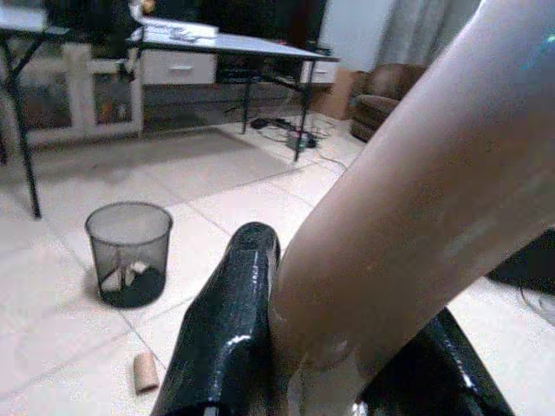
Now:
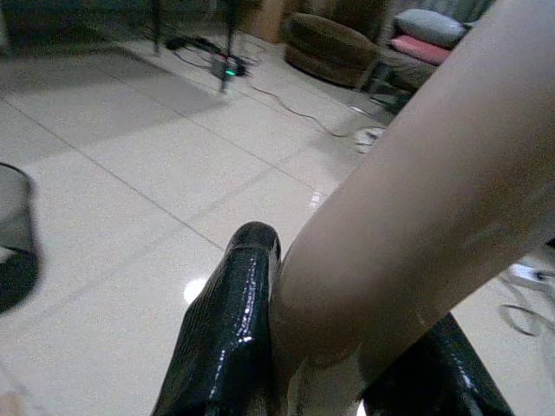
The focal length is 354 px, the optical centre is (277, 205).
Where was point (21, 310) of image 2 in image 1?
[151, 307]
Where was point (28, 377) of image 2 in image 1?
[156, 348]
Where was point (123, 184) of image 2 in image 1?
[218, 228]
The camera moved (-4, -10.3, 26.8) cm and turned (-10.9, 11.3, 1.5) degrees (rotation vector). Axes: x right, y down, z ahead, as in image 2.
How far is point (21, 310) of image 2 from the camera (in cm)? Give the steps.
Match in image 1: (151, 307)
Lens distortion: small
With the camera's turn undone = (151, 307) rotated by (10.9, -11.3, -1.5) degrees = (74, 247)
Disparity in y = 247 - 310 = -63 px
Pixels from centre = 247 - 205 = 42 px
Depth = (focal length * move down - pixels from centre * move ahead) / disparity = (354 * (-10.3) - 42 * 26.8) / (-63) = (-3646.2 - 1125.6) / (-63) = -4771.8 / (-63) = 75.7 cm
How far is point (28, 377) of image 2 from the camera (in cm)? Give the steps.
Match in image 1: (156, 348)
Lens distortion: small
With the camera's turn undone = (156, 348) rotated by (10.9, -11.3, -1.5) degrees = (85, 287)
Disparity in y = 287 - 377 = -90 px
Pixels from centre = 287 - 205 = 82 px
Depth = (focal length * move down - pixels from centre * move ahead) / disparity = (354 * (-10.3) - 82 * 26.8) / (-90) = (-3646.2 - 2197.6) / (-90) = -5843.8 / (-90) = 64.9 cm
